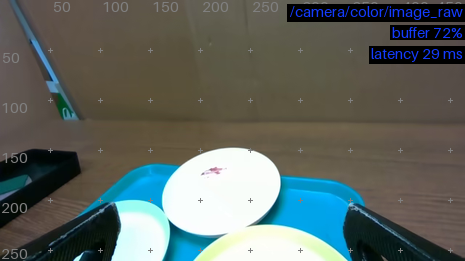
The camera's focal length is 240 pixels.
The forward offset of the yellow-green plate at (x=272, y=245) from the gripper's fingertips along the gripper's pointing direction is 126mm.
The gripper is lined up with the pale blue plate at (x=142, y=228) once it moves 130mm left and 203mm down.
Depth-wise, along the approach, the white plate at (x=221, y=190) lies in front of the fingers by 246mm.
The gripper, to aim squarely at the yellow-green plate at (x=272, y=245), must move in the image down.
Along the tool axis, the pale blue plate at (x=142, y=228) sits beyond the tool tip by 179mm.
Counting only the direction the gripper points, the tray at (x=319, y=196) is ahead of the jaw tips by 213mm.
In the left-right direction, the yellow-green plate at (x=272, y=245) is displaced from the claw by 50mm right.
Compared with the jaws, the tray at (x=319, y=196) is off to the right.
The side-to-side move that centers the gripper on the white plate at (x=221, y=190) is 17mm left.
